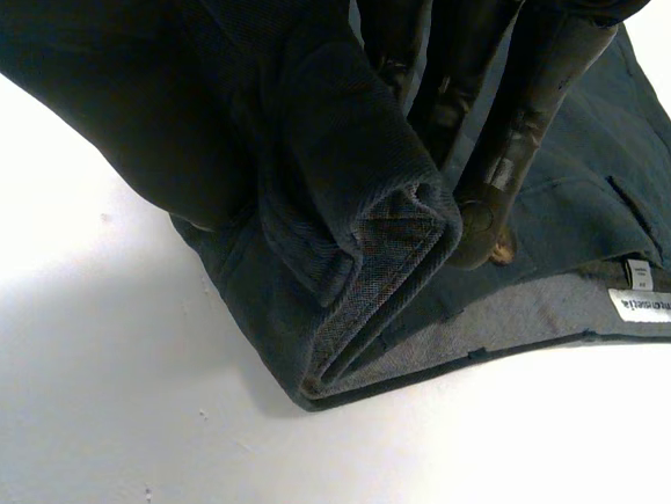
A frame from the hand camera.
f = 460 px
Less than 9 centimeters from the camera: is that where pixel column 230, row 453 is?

No

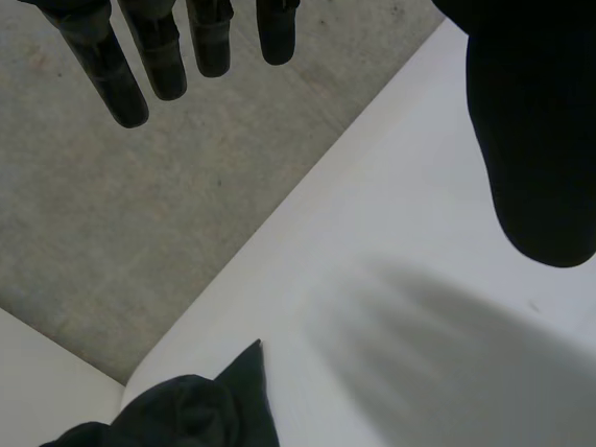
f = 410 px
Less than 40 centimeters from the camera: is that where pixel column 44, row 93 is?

No

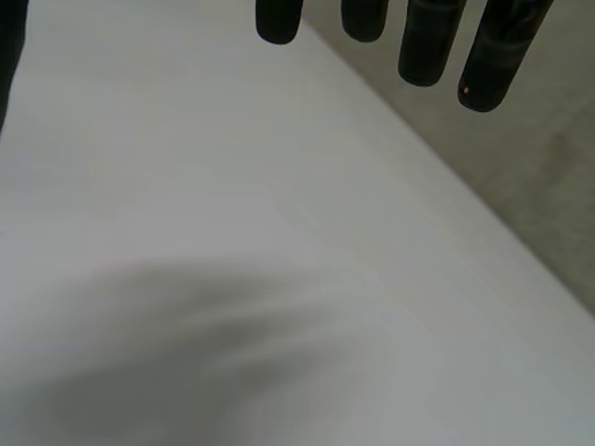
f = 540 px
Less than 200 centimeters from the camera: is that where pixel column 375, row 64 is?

Yes

